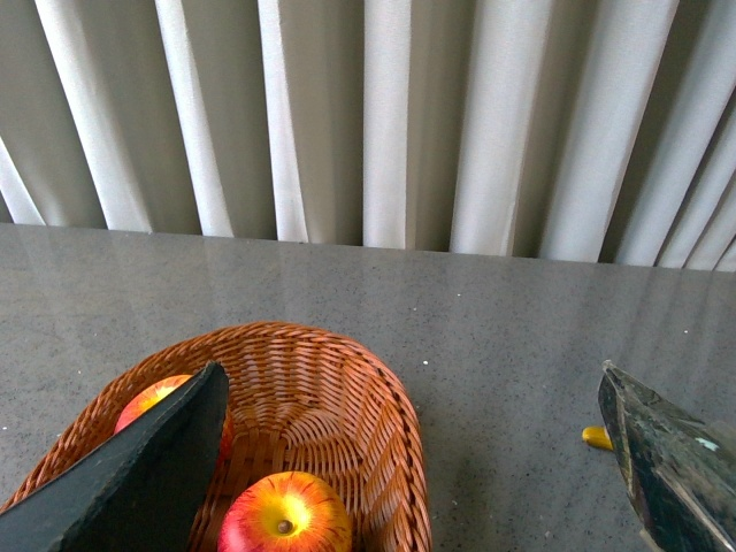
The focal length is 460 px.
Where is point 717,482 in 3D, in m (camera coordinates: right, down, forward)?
(0.053, 0.030, 0.069)

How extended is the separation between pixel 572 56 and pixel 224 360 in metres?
0.519

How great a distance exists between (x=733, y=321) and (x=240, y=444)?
56.8cm

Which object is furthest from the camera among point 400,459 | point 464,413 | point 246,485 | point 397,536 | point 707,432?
point 464,413

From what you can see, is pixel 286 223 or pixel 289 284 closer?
pixel 289 284

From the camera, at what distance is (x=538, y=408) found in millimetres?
419

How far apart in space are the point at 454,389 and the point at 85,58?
0.589 metres

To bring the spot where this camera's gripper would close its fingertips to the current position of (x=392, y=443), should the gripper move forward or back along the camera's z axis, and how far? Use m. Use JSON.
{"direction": "forward", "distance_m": 0.202}

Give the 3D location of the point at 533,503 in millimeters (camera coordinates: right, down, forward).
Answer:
(123, 164, 339)

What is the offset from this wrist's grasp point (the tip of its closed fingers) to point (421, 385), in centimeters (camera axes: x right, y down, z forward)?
(4.3, 7.7, 33.9)

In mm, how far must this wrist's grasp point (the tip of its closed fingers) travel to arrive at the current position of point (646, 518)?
51

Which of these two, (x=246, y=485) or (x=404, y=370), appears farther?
(x=404, y=370)

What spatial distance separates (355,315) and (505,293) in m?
0.194

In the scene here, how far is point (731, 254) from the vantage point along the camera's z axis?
2.034 ft

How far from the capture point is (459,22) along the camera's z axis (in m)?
0.543

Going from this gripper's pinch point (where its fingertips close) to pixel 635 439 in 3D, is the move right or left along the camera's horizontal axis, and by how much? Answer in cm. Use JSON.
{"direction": "right", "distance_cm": 4.2}

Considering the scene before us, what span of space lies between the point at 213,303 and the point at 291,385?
20.5 centimetres

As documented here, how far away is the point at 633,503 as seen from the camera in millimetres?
88

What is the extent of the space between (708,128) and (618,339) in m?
0.272

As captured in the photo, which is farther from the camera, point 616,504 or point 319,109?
point 319,109

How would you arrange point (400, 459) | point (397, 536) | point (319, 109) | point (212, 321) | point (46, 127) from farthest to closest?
1. point (46, 127)
2. point (319, 109)
3. point (212, 321)
4. point (400, 459)
5. point (397, 536)

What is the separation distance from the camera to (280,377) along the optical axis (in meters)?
0.401

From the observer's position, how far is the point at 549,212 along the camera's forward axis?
650 mm

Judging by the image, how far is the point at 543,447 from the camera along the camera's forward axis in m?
0.382

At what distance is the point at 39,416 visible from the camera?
400 millimetres

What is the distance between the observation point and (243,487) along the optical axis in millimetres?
325

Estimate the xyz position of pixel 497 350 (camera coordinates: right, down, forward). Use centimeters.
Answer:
(13.8, 7.2, 48.8)
